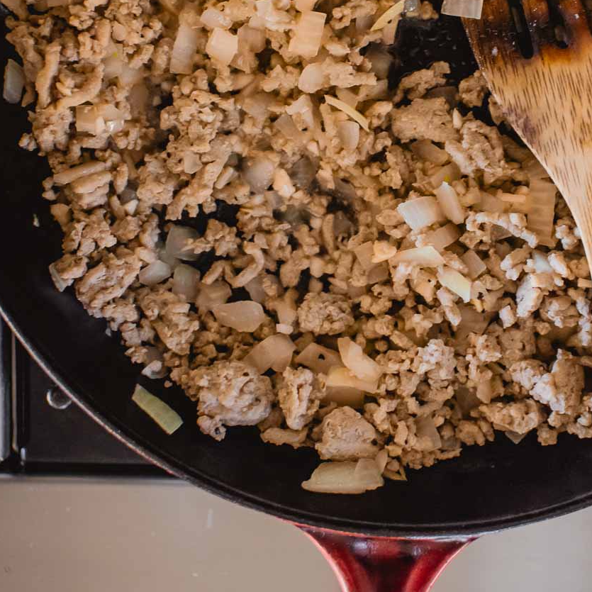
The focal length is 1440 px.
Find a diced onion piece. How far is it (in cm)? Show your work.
Pixel: (344, 477)
Edge pixels: (301, 483), (381, 475)
Apparent size = √((381 - 301)² + (483 - 475)²) = 80 px
Actual size ≈ 2.6 cm
Distance from the camera = focal length · actual size / apparent size = 1440 · 2.6 / 80 = 46.8 cm
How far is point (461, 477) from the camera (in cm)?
47.1
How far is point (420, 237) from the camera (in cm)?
45.9
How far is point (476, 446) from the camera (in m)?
0.47
